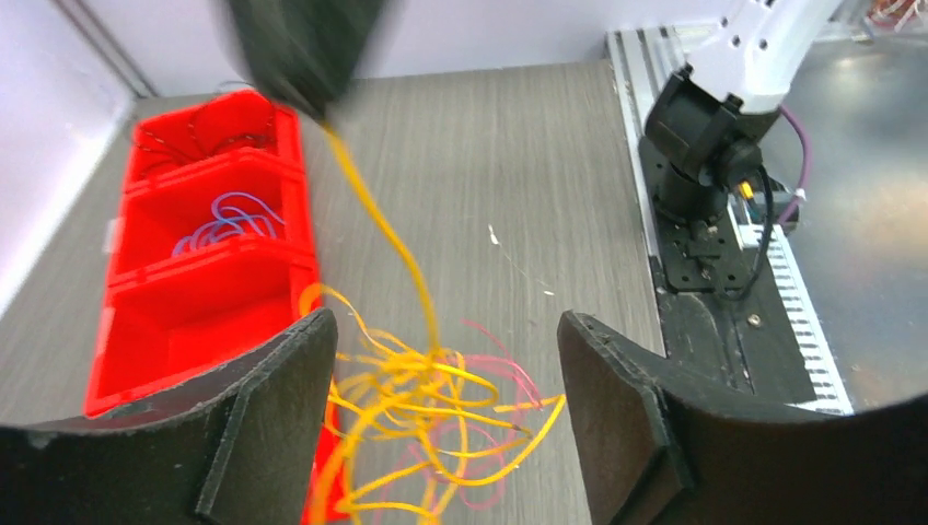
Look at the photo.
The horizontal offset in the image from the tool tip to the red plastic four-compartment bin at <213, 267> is 22.5 centimeters to the left.
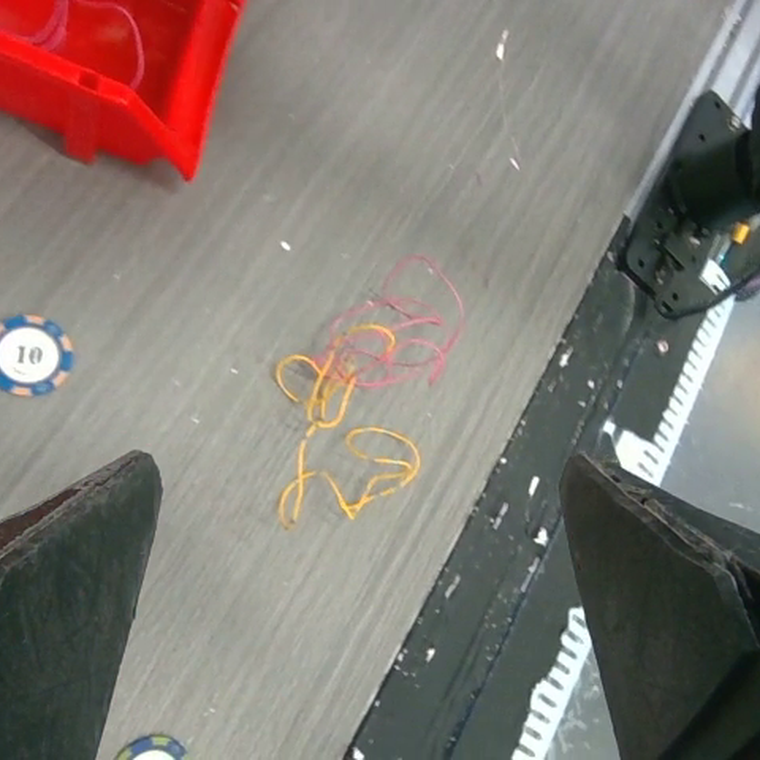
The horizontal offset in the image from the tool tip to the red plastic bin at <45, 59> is 13.7 centimeters to the left.
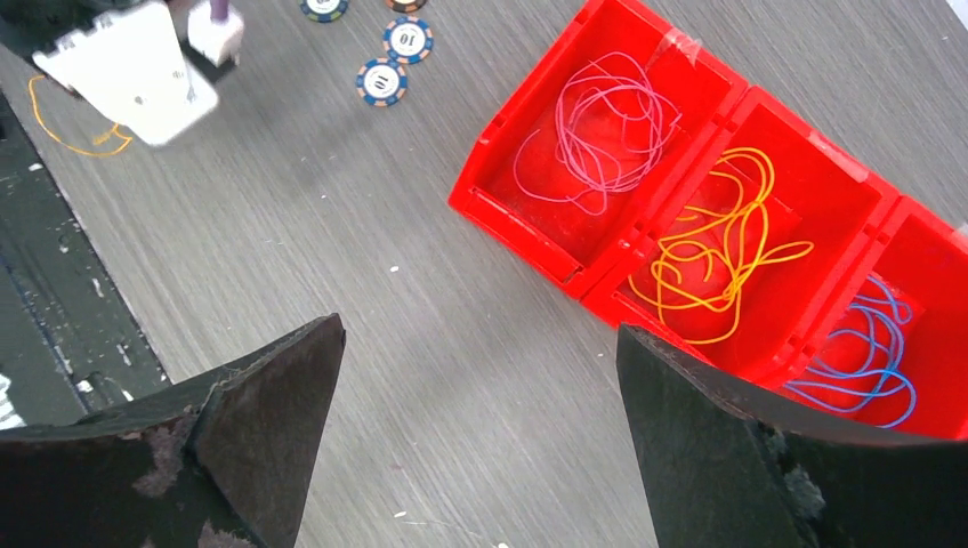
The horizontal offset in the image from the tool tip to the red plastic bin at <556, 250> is 5.1 centimeters to the right.
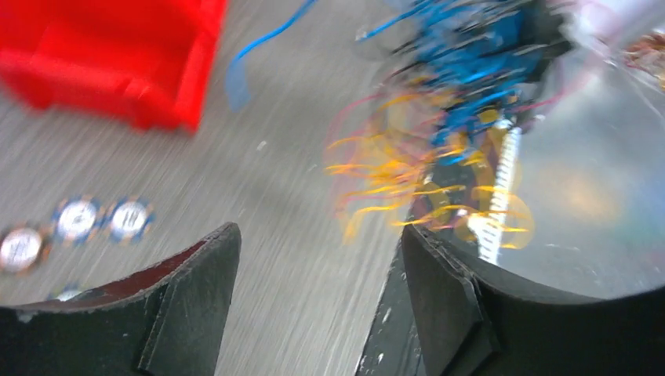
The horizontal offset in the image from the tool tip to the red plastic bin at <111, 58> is 23.3 centimeters to the left.
